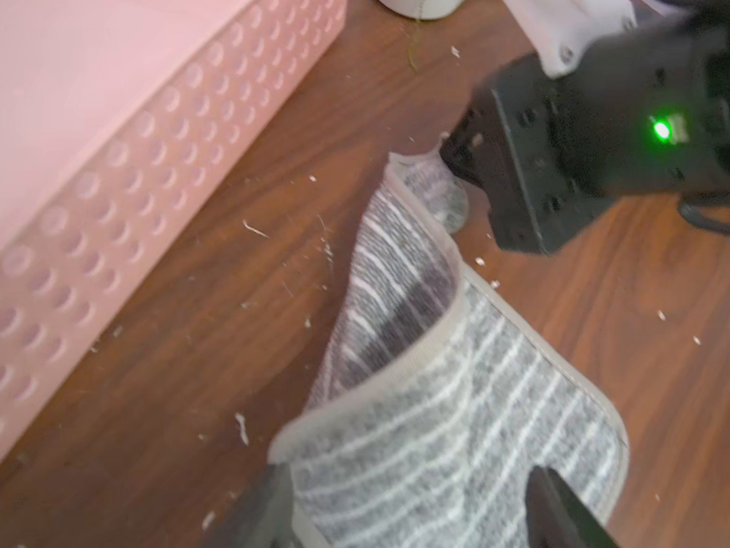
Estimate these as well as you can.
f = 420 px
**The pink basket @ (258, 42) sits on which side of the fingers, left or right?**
left

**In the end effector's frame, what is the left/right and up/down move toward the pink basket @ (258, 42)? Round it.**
3 inches left, then 3 inches up.

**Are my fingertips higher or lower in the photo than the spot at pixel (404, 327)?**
Lower.

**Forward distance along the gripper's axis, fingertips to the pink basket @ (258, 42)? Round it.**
6 inches.

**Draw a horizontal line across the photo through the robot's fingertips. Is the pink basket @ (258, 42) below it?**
No.

